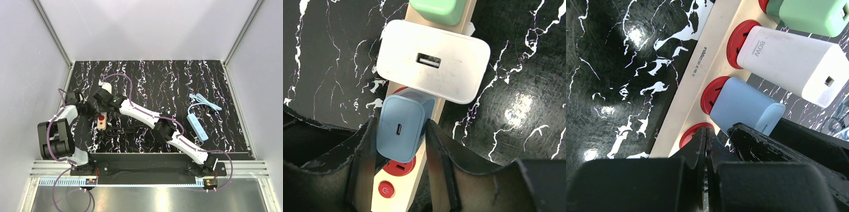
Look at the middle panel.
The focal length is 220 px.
<question>how long the white plug @ column 431, row 61 in real life
Reply in plain English.</question>
<answer>Roughly 5.3 cm.</answer>
<question>Can the hand, opened 6 cm, get around the white plug @ column 431, row 61? (Y/N)</question>
<answer>Y</answer>
<question>Now determine: the white plug @ column 431, row 61 or the pale blue plug @ column 403, row 139, which is farther from the camera? Reply in plain English.</question>
<answer>The pale blue plug sits farther back.</answer>
<question>For this image, determine the depth of the red button @ column 384, row 188. Reply in plain English.</question>
<answer>Approximately 19.5 cm.</answer>
